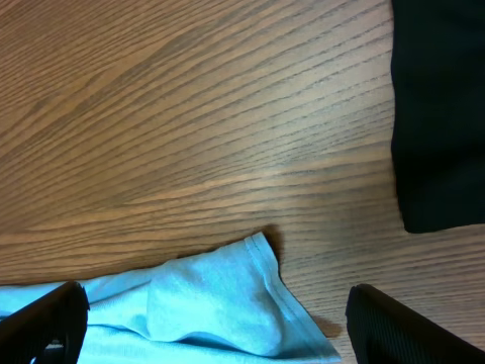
**Which side is the black garment at column 467, row 54 on compared to the blue cloth at column 206, row 308 in the image, right or left? Answer in JSON.**
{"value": "right"}

**For reaching the black garment at column 467, row 54, does the blue cloth at column 206, row 308 go up or down in the picture? Answer in JSON.**
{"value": "up"}

